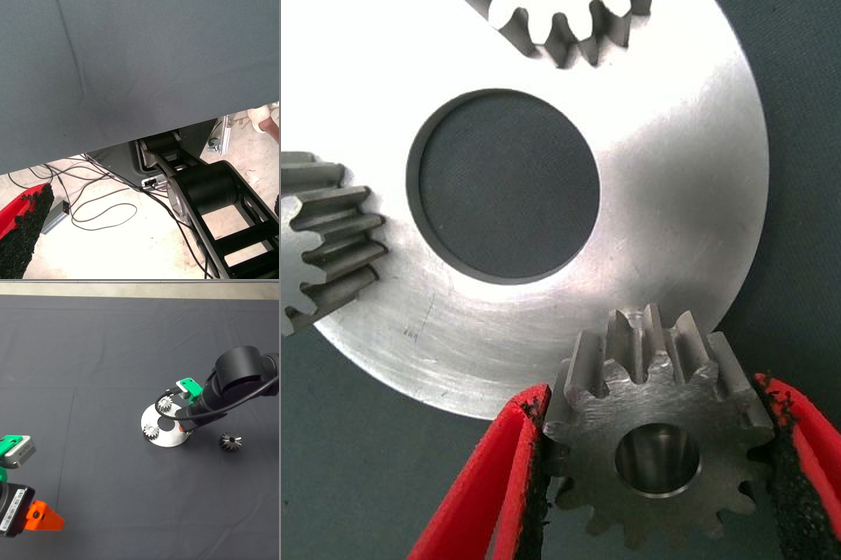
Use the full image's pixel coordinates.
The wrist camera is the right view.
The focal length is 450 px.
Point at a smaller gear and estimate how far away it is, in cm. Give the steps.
Pixel: (658, 450)
Endpoints: (553, 444), (763, 406)
Apparent size = sqrt((763 - 553)^2 + (444 - 406)^2) = 213 px
Real size ≈ 3.9 cm
Depth = focal length * real size / apparent size = 450 * 3.9 / 213 = 8.2 cm
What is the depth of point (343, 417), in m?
0.143
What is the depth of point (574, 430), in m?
0.078
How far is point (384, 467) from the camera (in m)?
0.148
